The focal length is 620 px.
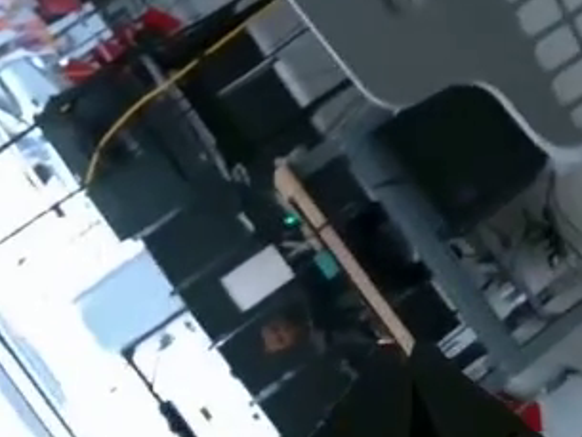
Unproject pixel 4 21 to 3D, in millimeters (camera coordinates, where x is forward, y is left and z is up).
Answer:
(3153, 1347, 926)

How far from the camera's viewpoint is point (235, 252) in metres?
2.67

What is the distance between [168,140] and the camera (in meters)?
2.57

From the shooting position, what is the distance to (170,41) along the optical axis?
8.569 ft

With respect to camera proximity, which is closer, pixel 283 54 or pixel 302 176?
pixel 302 176

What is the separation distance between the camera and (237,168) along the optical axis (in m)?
2.64

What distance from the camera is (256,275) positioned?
8.099ft

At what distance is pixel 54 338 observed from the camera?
2937 mm

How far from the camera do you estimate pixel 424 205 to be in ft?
7.05

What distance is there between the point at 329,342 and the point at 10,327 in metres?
1.45

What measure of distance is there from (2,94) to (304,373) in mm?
1983

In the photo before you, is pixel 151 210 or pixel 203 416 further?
pixel 203 416

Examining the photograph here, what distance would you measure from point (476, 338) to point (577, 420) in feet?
5.16

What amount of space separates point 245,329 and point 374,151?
106.3 cm

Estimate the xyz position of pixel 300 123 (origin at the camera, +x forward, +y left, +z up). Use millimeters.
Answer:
(2728, -50, 408)

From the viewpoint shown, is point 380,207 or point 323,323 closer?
point 380,207

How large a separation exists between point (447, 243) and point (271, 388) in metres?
1.09

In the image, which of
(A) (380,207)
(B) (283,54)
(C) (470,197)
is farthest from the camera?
(B) (283,54)

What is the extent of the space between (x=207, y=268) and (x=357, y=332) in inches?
28.75

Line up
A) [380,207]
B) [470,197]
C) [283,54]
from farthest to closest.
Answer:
[283,54], [380,207], [470,197]

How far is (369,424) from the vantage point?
7.0cm

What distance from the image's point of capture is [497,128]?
212.6 centimetres

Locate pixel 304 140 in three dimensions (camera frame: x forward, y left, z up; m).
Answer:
(2.701, -0.065, 0.332)
